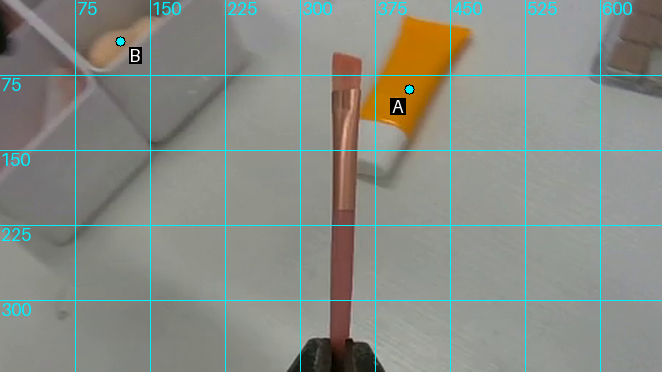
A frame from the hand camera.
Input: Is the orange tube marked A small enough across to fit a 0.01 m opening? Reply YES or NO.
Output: NO.
